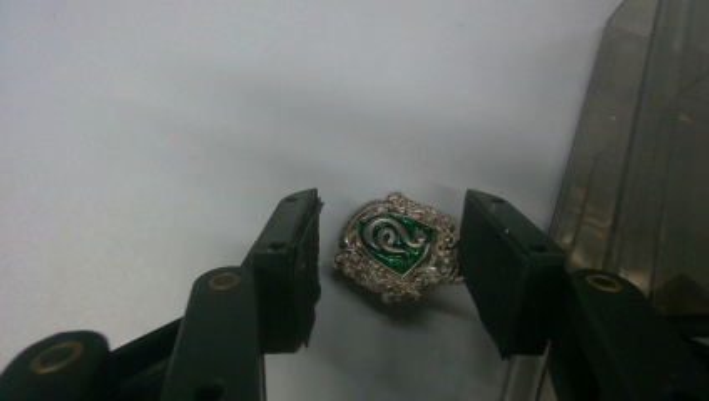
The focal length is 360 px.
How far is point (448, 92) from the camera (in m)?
0.14
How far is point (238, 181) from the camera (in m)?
0.13
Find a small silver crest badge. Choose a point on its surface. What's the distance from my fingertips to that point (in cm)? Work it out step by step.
Where the fingertips would meet: at (382, 221), depth ≈ 11.2 cm
Small silver crest badge: at (397, 246), depth ≈ 11.6 cm
Forward = object depth − fingertip depth = 11.6 − 11.2 = 0.4 cm
Right of the fingertips ≈ 0.5 cm
Down from the fingertips ≈ 0.8 cm
Straight-line distance = √(forward² + right² + down²) = √(0.4² + 0.5² + 0.8²) = 1.0 cm
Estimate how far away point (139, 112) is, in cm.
13.8
